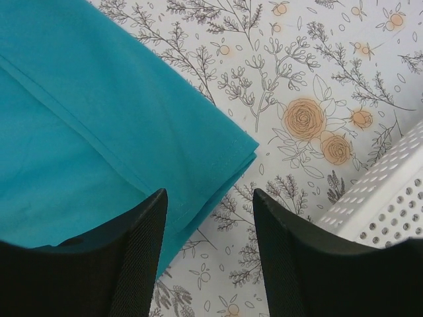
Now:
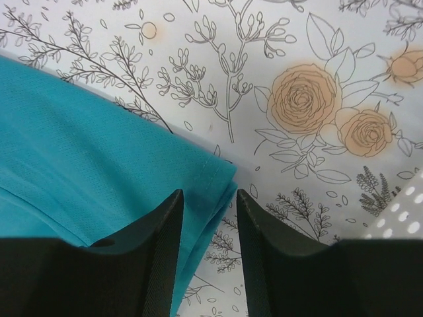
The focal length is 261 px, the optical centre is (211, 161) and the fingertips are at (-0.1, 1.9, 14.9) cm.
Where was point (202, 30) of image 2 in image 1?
[256, 61]
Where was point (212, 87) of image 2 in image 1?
[253, 94]
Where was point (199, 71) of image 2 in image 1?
[247, 82]
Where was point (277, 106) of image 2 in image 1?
[288, 118]
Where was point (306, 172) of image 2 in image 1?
[298, 164]
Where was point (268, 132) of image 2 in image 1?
[280, 132]
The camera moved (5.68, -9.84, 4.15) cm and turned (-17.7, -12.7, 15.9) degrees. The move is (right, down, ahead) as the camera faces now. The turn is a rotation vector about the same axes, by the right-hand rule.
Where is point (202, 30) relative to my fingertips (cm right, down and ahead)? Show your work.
In image 1: (256, 61)
Lens distortion: small
With the camera's turn undone = (256, 61) rotated by (17.7, 12.7, -15.9) degrees = (284, -79)
Parallax in y = -79 - 30 = -109 px
Pixels from centre = -79 - 161 = -240 px
Depth = (focal length · move down - pixels from centre · move ahead) / parallax = (261 · (-9.84) - (-240) · 4.15) / (-109) = (-2568.24 - (-996)) / (-109) = -1572.24 / (-109) = 14.4 cm
Right of the camera = (x - centre x) · depth / focal length = (202 - 211) · 14.4 / 261 = -0.5 cm
Down from the camera = (y - centre y) · depth / focal length = (30 - 161) · 14.4 / 261 = -7.2 cm
From the fingertips = (right, down, depth) - fingertips = (-0.5, -7.2, 14.4) - (-0.1, 1.9, 14.9) = (-0.4, -9.1, -0.5) cm
If I closed now, would that point be between the fingertips? no
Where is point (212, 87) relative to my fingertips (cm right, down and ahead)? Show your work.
In image 1: (253, 94)
Lens distortion: small
With the camera's turn undone = (253, 94) rotated by (17.7, 12.7, -15.9) degrees = (289, -30)
Parallax in y = -30 - 87 = -117 px
Pixels from centre = -30 - 161 = -191 px
Depth = (focal length · move down - pixels from centre · move ahead) / parallax = (261 · (-9.84) - (-191) · 4.15) / (-117) = (-2568.24 - (-792.65)) / (-117) = -1775.59 / (-117) = 15.2 cm
Right of the camera = (x - centre x) · depth / focal length = (212 - 211) · 15.2 / 261 = 0.1 cm
Down from the camera = (y - centre y) · depth / focal length = (87 - 161) · 15.2 / 261 = -4.3 cm
From the fingertips = (right, down, depth) - fingertips = (0.1, -4.3, 15.2) - (-0.1, 1.9, 14.9) = (0.2, -6.2, 0.3) cm
If I closed now, would that point be between the fingertips? no
